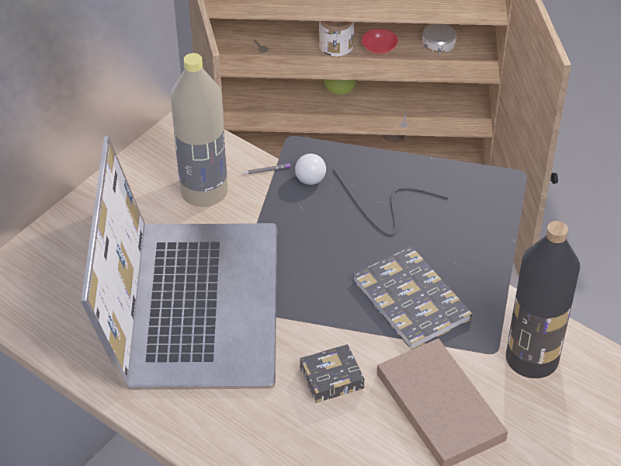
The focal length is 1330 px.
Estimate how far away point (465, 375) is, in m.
2.13
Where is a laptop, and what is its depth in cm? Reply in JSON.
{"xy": [179, 294], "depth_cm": 226.0}
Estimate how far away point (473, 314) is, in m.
2.25
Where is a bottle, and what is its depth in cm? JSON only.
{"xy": [199, 135], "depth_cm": 228.8}
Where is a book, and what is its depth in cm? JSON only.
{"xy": [411, 297], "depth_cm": 224.8}
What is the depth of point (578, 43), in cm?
395.7
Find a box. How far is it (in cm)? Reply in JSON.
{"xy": [331, 373], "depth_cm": 212.8}
